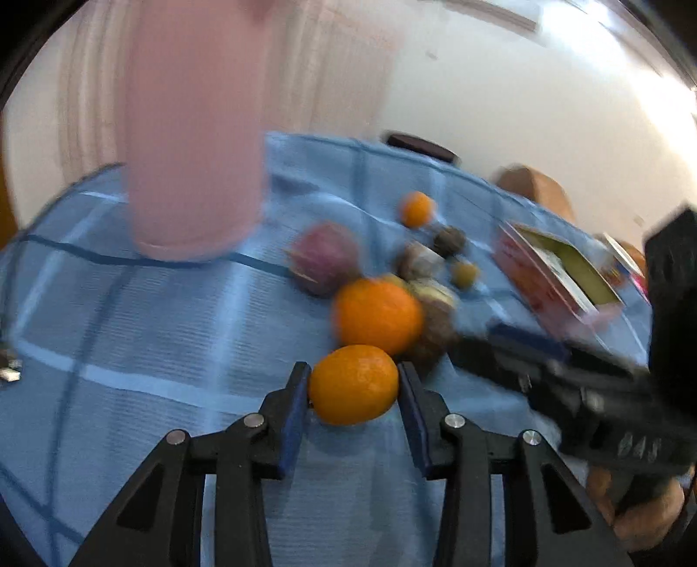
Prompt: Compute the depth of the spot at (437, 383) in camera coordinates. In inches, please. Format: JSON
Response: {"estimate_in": 6.1}

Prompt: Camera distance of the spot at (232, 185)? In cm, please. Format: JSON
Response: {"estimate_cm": 17.6}

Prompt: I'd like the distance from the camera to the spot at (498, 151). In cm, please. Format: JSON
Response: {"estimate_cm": 192.0}

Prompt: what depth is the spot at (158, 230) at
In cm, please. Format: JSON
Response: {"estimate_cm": 16.1}

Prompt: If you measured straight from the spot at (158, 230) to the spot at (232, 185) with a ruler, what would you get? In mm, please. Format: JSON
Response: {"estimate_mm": 68}

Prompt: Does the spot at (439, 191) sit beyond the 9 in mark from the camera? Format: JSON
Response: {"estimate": true}

